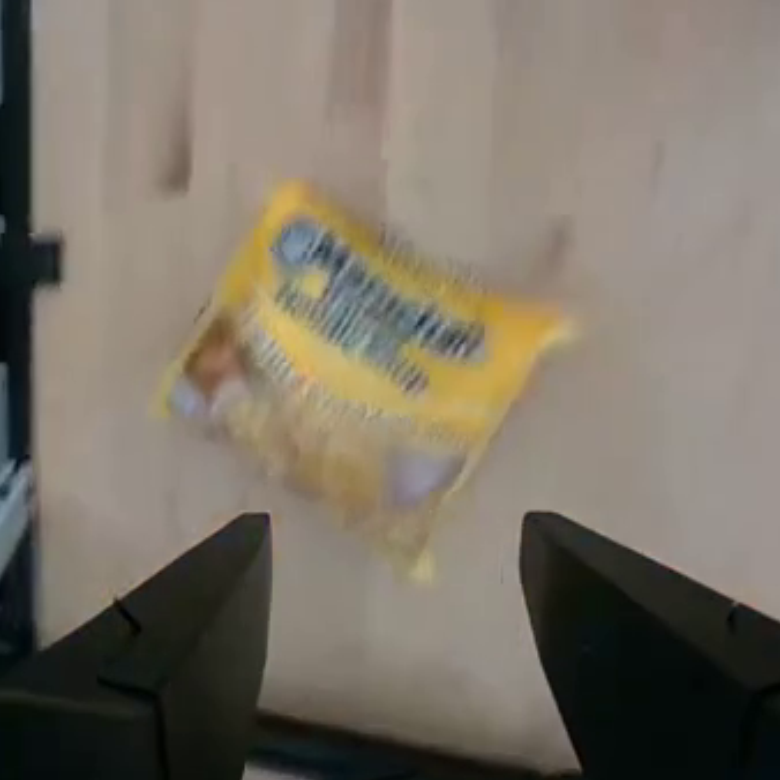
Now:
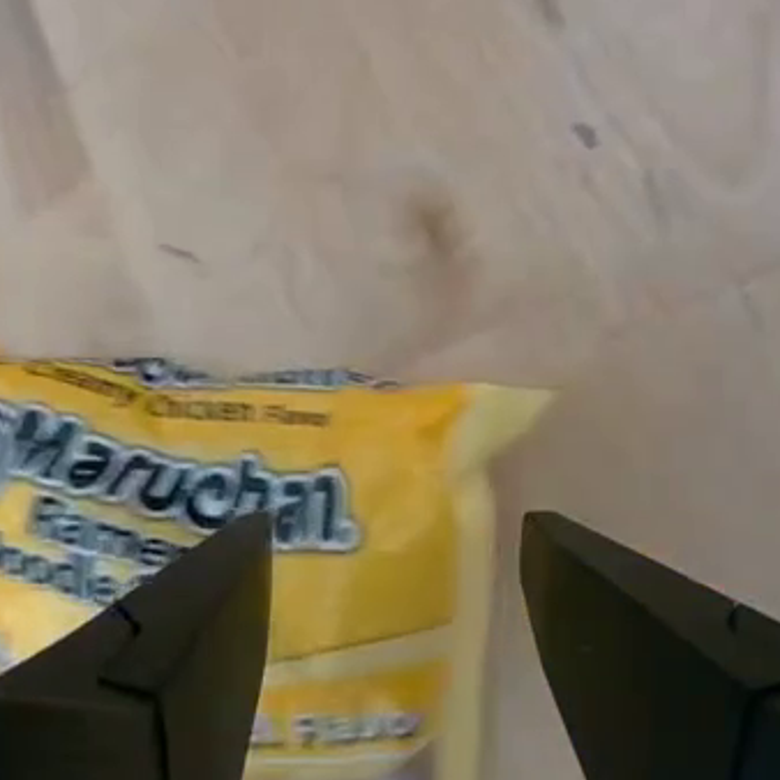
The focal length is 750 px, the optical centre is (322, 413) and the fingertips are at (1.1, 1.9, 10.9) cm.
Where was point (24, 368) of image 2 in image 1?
[329, 210]
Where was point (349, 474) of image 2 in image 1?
[488, 332]
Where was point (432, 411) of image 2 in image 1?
[534, 322]
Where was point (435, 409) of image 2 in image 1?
[535, 321]
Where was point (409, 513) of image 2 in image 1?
[509, 363]
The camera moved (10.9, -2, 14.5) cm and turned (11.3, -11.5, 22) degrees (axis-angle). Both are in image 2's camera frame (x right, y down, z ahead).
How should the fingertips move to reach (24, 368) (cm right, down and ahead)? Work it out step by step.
Same point in image 1: (329, 210)
Lens distortion: small
With the camera's turn undone = (329, 210) rotated by (-11.3, 11.5, -22) degrees = (428, 341)
Parallax in x = 428 - 24 = 404 px
Pixels from centre = 428 - 322 = 106 px
Depth = (focal length * move right - pixels from centre * move ahead) / parallax = (750 * 10.9 - 106 * 14.5) / 404 = (8175 - 1537) / 404 = 6638 / 404 = 16.4 cm
Right of the camera = (x - centre x) * depth / focal length = (24 - 322) * 16.4 / 750 = -6.5 cm
Down from the camera = (y - centre y) * depth / focal length = (368 - 413) * 16.4 / 750 = -1.0 cm
From the fingertips = (right, down, depth) - fingertips = (-6.5, -1.0, 16.4) - (1.1, 1.9, 10.9) = (-7.6, -2.9, 5.5) cm
If I closed now, would that point be between the fingertips? no
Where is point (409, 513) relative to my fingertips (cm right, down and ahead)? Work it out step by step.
Same point in image 1: (509, 363)
Lens distortion: small
With the camera's turn undone = (509, 363) rotated by (-11.3, 11.5, -22) degrees = (669, 409)
Parallax in x = 669 - 409 = 260 px
Pixels from centre = 669 - 322 = 347 px
Depth = (focal length * move right - pixels from centre * move ahead) / parallax = (750 * 10.9 - 347 * 14.5) / 260 = (8175 - 5031.5) / 260 = 3143.5 / 260 = 12.1 cm
Right of the camera = (x - centre x) * depth / focal length = (409 - 322) * 12.1 / 750 = 1.4 cm
Down from the camera = (y - centre y) * depth / focal length = (513 - 413) * 12.1 / 750 = 1.6 cm
From the fingertips = (right, down, depth) - fingertips = (1.4, 1.6, 12.1) - (1.1, 1.9, 10.9) = (0.3, -0.3, 1.2) cm
If I closed now, would that point be between the fingertips? maybe
